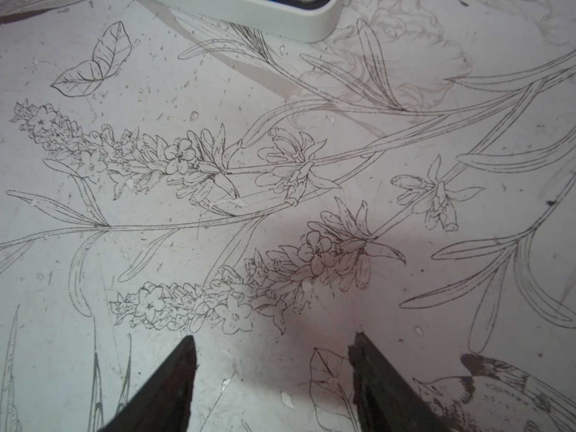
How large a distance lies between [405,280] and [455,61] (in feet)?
0.405

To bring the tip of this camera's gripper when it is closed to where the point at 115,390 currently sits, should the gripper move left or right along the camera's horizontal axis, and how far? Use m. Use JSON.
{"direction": "left", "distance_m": 0.093}

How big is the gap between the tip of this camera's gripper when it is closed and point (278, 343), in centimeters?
4.1

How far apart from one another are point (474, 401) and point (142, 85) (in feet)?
0.837

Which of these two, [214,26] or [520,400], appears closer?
[520,400]

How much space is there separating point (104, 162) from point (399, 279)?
0.192 meters

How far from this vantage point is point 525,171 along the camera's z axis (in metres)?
0.138

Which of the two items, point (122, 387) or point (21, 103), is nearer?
point (122, 387)

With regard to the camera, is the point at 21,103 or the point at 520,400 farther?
the point at 21,103

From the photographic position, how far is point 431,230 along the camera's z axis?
0.448ft

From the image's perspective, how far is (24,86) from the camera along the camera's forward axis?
164 millimetres

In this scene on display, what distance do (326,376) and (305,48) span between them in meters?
0.180

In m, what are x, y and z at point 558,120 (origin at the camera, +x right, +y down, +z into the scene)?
(0.146, -0.049, 0.141)

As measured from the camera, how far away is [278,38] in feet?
0.516

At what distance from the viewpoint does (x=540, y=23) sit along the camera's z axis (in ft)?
0.486

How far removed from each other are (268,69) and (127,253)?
5.50 inches

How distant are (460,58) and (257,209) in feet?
0.477

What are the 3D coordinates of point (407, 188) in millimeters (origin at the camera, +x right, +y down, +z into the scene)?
(67, -14, 140)

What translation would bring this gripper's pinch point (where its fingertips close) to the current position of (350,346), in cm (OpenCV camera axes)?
(3.8, 1.5, 3.6)

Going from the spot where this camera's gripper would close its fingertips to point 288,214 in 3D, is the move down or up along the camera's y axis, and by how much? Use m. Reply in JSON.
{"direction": "up", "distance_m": 0.050}

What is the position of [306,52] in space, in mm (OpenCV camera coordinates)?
(12, -97, 155)

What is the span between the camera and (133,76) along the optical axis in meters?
0.160

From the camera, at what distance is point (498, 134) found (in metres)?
0.141

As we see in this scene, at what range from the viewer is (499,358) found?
127 mm

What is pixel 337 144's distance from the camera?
14.6cm
